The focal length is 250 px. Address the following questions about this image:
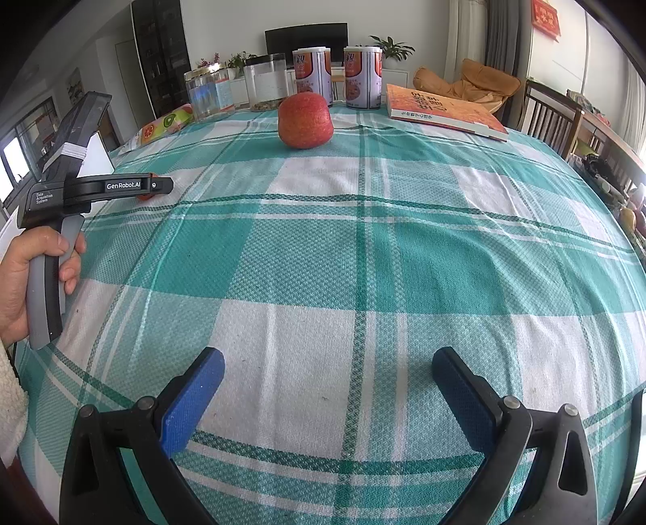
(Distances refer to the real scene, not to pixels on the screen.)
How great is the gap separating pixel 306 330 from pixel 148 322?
104 millimetres

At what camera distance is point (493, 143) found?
280 mm

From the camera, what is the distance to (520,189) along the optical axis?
198mm

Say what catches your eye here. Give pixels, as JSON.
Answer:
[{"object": "mandarin", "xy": [145, 197]}]

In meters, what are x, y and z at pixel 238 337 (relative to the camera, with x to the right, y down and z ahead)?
(-0.046, 0.031, 0.121)

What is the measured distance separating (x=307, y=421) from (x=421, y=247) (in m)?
0.123

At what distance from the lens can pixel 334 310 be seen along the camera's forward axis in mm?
130

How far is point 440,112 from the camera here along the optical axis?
0.964 ft

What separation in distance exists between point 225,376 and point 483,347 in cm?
13.3

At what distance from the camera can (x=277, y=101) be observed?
380 millimetres

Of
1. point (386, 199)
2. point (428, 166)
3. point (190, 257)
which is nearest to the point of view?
point (190, 257)

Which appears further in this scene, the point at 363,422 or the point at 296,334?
the point at 296,334

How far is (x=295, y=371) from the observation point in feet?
0.363

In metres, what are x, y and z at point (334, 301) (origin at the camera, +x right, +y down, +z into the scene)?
(0.004, 0.013, 0.133)

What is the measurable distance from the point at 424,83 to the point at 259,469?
6.573ft

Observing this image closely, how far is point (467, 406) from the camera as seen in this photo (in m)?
0.070

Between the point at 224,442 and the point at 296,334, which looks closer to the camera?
the point at 224,442

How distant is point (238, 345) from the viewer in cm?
11.9
